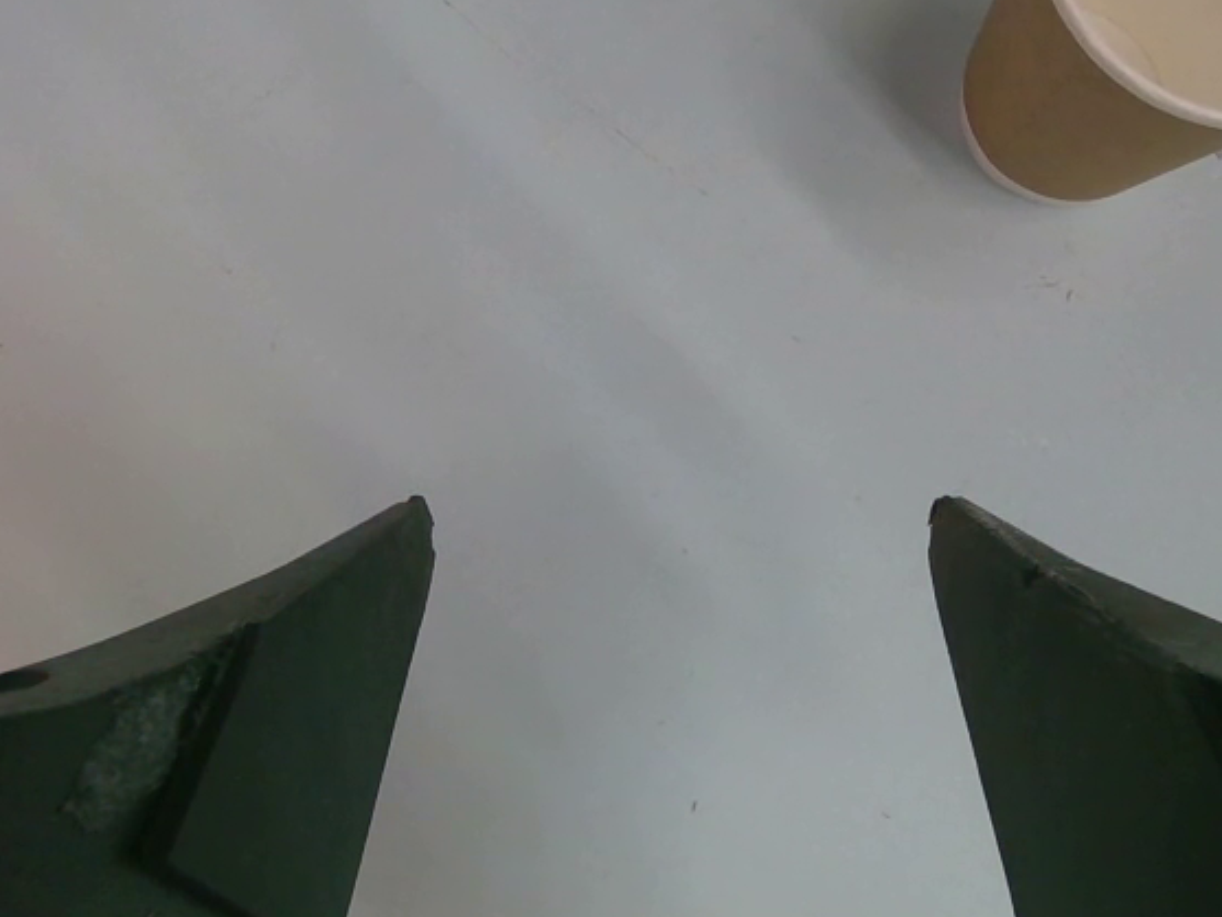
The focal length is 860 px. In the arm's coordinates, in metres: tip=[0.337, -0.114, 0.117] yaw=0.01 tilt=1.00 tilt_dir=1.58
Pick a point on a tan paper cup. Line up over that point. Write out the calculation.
Tan paper cup: at (1166, 27)
Where the gripper would land: (686, 527)
Gap right in the picture ≈ 0.144 m
Gap up in the picture ≈ 0.147 m
Picture right, in the arm's axes = (cos(yaw), sin(yaw)) = (cos(0.01), sin(0.01)) = (1.000, 0.010)
Picture up, in the arm's axes = (-sin(yaw), cos(yaw)) = (-0.010, 1.000)
Move = gap right × picture right + gap up × picture up = 0.144 × (1.000, 0.010) + 0.147 × (-0.010, 1.000) = (0.143, 0.148) m
New position = tip + move = (0.337, -0.114) + (0.143, 0.148) = (0.480, 0.034) m
Length of the move = √(0.143² + 0.148²) = 0.206 m
Lined up before moving (within 0.02 m)? 0.206 ≥ 0.02, so no
